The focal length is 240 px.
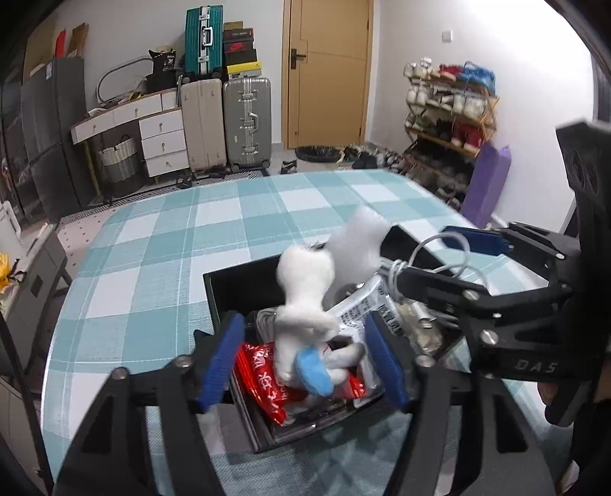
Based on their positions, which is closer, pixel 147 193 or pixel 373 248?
pixel 373 248

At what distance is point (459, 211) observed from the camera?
4.021ft

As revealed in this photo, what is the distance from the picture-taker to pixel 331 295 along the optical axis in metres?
0.166

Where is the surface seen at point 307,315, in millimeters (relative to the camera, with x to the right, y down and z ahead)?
(2, 32, 118)

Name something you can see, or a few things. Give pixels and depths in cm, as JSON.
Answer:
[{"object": "red snack packet", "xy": [260, 374], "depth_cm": 11.7}, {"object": "black rectangular box", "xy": [225, 290], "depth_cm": 16.3}, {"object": "white plush toy", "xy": [306, 290], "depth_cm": 13.7}, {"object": "teal-and-white checked counter", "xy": [153, 267], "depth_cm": 25.5}]

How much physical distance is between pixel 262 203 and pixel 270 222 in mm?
63

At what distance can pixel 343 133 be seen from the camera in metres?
2.229

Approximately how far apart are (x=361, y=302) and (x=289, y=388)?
7.7 centimetres

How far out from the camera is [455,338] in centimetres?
11.8

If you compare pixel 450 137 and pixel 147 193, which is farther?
pixel 147 193

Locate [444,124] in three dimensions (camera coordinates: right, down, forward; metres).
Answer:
(0.943, -0.869, 1.195)

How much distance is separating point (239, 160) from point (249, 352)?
1750 millimetres

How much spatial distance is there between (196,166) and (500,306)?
1873 mm

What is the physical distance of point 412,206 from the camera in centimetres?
40.3

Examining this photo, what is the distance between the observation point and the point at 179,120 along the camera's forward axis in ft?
4.247

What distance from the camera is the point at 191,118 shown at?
4.310ft

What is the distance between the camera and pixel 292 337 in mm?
119

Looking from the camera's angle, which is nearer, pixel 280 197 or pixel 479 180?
pixel 280 197
